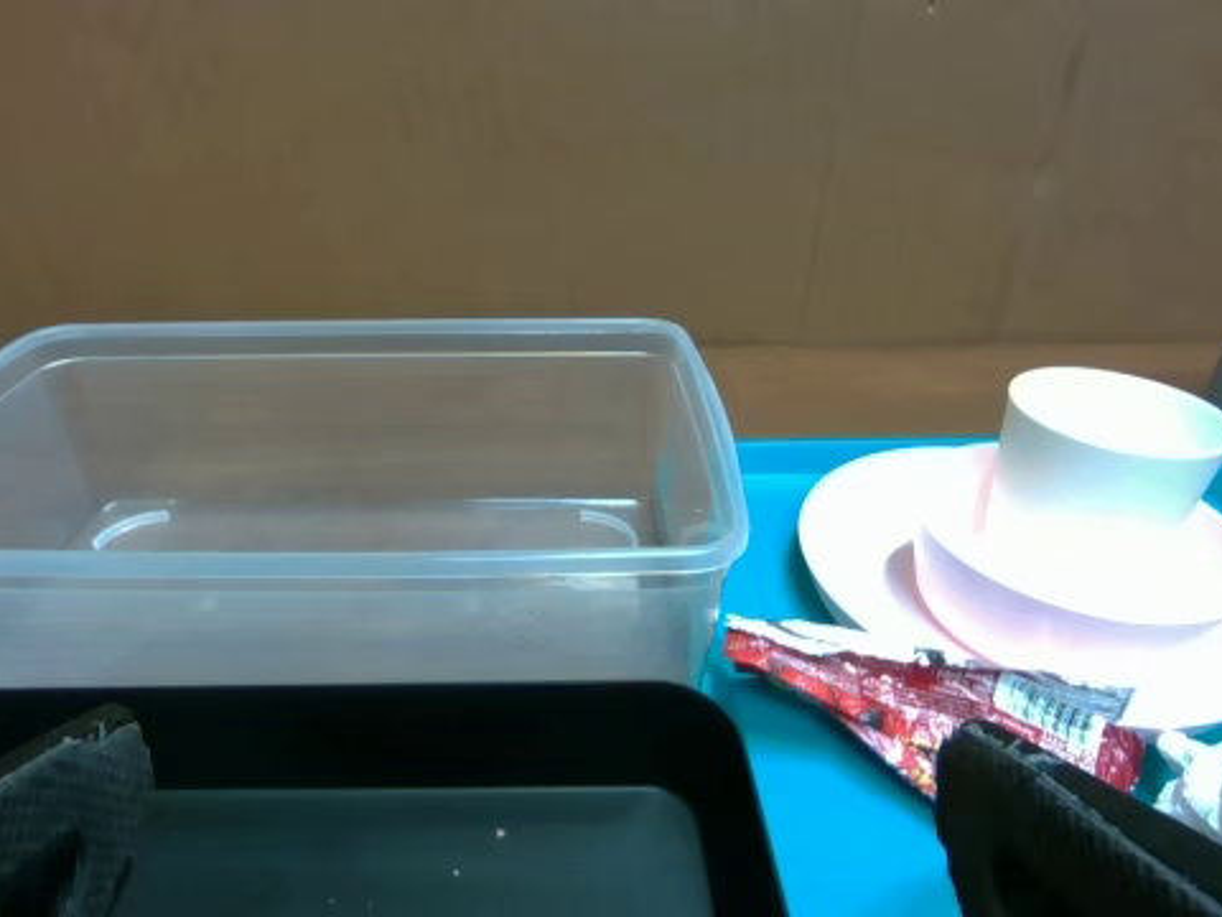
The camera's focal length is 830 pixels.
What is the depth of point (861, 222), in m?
0.562
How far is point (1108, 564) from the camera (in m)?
0.297
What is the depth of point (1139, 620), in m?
0.272
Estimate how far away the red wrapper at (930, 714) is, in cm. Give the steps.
True span ≈ 4.4 cm
Opposite edges: (915, 784), (943, 655)
Span in the image = sqrt((943 - 915)^2 + (784 - 655)^2) = 132 px
Depth = focal length * true span / span in the image = 830 * 4.4 / 132 = 27.7 cm
